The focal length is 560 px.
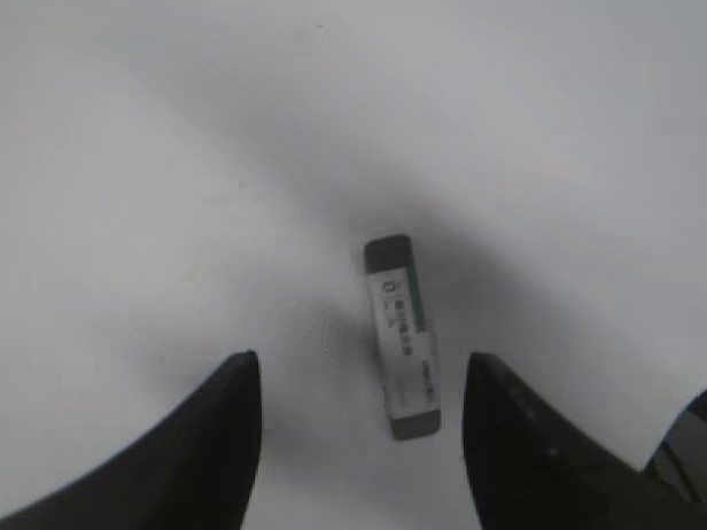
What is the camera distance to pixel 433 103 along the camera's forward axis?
0.187 metres

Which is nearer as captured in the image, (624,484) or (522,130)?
(624,484)

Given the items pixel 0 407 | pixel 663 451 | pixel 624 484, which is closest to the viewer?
pixel 624 484

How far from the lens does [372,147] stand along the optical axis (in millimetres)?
185

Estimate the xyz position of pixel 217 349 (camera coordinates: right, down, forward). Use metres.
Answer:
(-0.044, 0.027, 0.182)

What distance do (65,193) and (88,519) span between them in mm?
139

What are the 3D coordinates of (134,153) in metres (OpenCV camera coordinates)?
(-0.070, -0.036, 0.179)

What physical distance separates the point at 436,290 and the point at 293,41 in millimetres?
95

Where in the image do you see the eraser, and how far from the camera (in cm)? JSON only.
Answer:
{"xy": [403, 338], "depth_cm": 17.6}

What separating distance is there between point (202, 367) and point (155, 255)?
3.9cm

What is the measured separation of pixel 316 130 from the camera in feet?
0.603

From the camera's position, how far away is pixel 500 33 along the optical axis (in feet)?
0.618

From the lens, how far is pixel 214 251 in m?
0.182

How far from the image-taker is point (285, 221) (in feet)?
0.601

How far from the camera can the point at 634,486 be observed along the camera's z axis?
7.3cm

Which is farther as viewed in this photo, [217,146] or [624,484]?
[217,146]

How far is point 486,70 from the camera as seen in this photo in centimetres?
18.8

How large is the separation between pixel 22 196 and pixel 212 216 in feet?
0.192
